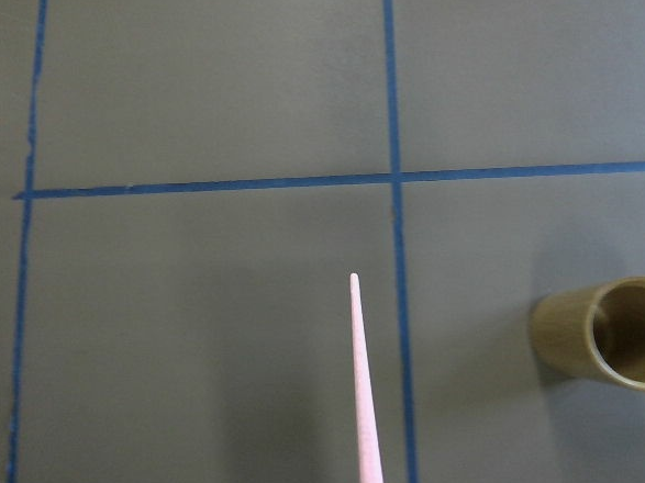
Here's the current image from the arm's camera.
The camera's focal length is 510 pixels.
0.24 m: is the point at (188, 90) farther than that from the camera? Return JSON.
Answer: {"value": true}
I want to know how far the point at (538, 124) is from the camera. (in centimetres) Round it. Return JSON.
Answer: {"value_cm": 52}
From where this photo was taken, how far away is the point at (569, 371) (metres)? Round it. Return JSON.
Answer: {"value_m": 0.43}
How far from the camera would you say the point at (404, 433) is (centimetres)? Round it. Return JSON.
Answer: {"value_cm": 48}
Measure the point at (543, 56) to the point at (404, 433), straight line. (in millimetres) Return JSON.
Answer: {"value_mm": 411}
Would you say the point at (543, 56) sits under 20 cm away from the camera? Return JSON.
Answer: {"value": false}
